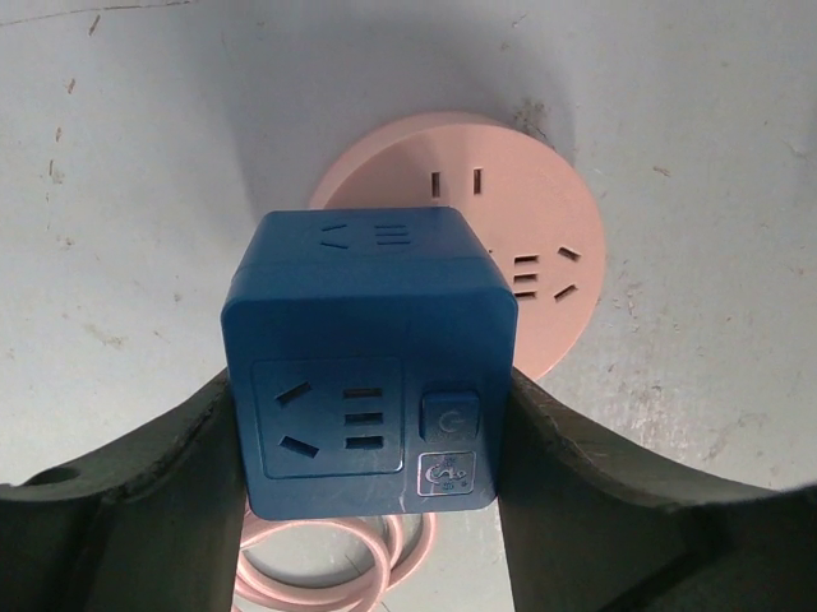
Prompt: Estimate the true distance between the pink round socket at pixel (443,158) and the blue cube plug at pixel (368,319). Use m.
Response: Approximately 0.076 m.

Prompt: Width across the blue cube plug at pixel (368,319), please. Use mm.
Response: Just about 57 mm.

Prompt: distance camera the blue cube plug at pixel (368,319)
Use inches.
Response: 4.2 in from the camera.

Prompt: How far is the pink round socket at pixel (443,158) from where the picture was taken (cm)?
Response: It's about 16.4 cm away.

